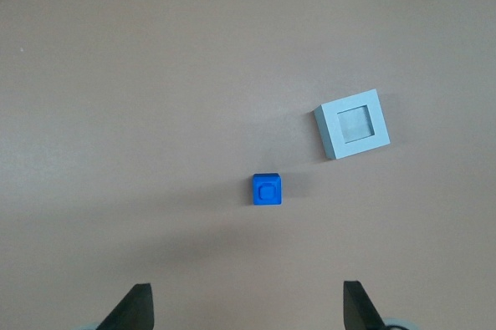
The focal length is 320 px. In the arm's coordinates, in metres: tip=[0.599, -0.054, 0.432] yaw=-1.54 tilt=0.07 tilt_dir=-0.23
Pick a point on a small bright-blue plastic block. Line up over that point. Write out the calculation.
Small bright-blue plastic block: at (266, 189)
Where the gripper would land: (262, 188)
Offset right in the image ~ 0.006 m
Offset up in the image ~ -0.002 m
Image right, in the arm's axes = (cos(yaw), sin(yaw)) = (cos(-1.54), sin(-1.54)) = (0.031, -1.000)
Image up, in the arm's axes = (-sin(yaw), cos(yaw)) = (1.000, 0.031)
Move = offset right * image right + offset up * image up = 0.006 * (0.031, -1.000) + (-0.002) * (1.000, 0.031) = (-0.002, -0.006) m
Goal = tip + move = (0.599, -0.054) + (-0.002, -0.006) = (0.597, -0.060) m
Length of the move = sqrt((-0.002)**2 + (-0.006)**2) = 0.006 m
Lined up before the move (within 0.02 m)? 0.006 < 0.02, so yes
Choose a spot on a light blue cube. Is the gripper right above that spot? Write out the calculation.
Light blue cube: at (351, 124)
Where the gripper would land: (262, 188)
Offset right in the image ~ 0.145 m
Offset up in the image ~ 0.100 m
Image right, in the arm's axes = (cos(yaw), sin(yaw)) = (cos(-1.54), sin(-1.54)) = (0.031, -1.000)
Image up, in the arm's axes = (-sin(yaw), cos(yaw)) = (1.000, 0.031)
Move = offset right * image right + offset up * image up = 0.145 * (0.031, -1.000) + 0.100 * (1.000, 0.031) = (0.104, -0.142) m
Goal = tip + move = (0.599, -0.054) + (0.104, -0.142) = (0.703, -0.196) m
Length of the move = sqrt(0.104**2 + (-0.142)**2) = 0.176 m
Lined up (within 0.02 m)? 0.176 >= 0.02, so no
